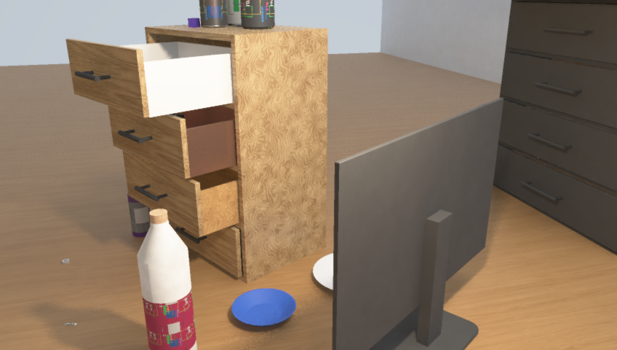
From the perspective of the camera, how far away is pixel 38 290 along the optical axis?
1.225 meters

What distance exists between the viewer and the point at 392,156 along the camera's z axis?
0.793 meters

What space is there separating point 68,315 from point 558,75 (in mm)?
1452

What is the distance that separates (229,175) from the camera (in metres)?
1.505

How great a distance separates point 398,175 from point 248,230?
1.638 feet

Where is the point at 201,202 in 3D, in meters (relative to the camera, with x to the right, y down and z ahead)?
(-0.234, 0.060, 1.121)

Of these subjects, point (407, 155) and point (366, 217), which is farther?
point (407, 155)

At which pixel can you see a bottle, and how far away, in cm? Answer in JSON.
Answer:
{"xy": [166, 287], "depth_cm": 89.2}

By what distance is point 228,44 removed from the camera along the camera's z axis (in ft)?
4.872

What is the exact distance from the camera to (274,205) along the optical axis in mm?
1249

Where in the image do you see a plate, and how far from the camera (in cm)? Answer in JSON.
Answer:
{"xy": [263, 307], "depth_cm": 114.9}

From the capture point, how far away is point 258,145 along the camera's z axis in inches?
45.95

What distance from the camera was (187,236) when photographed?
4.315 ft

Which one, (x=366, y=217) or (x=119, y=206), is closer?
(x=366, y=217)

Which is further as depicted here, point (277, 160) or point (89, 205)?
point (89, 205)

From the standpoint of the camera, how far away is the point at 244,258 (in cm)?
122.7

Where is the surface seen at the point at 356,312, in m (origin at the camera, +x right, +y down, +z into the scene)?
(0.076, 0.219, 0.813)

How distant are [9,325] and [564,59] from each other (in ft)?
5.210

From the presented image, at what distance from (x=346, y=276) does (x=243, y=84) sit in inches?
20.37

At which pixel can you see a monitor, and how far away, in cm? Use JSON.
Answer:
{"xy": [411, 232], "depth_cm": 90.2}
